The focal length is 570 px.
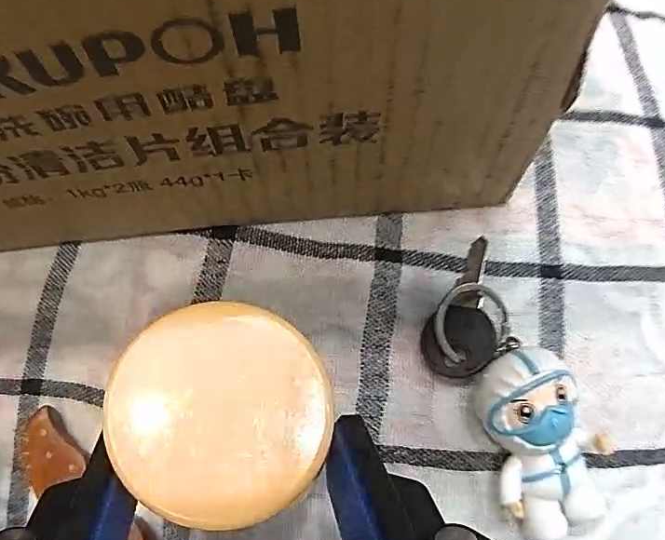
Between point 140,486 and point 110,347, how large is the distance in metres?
0.088

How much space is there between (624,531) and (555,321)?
0.221 feet

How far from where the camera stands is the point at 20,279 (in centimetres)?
17.3

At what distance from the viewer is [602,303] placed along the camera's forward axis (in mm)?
167

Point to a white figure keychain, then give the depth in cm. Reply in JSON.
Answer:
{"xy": [540, 437], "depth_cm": 13.2}

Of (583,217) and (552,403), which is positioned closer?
(552,403)

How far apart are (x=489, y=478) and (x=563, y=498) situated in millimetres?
23

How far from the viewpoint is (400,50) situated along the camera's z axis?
0.105 meters

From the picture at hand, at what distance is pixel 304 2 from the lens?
0.091 meters

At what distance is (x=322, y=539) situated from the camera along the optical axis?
0.144m

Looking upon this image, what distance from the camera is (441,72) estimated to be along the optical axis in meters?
0.112

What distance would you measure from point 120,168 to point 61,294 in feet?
0.191

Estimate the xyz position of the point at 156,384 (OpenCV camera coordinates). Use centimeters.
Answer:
(-2.9, 1.9, 9.2)

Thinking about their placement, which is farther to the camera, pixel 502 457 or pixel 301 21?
pixel 502 457

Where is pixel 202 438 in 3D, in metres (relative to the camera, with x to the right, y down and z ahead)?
(-0.020, 0.027, 0.088)

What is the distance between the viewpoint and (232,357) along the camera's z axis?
9.3 cm

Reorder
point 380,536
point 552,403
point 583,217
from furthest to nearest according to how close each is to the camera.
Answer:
1. point 583,217
2. point 552,403
3. point 380,536

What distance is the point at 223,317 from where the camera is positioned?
96 millimetres

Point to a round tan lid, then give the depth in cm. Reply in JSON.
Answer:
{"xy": [221, 411], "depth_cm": 9.0}
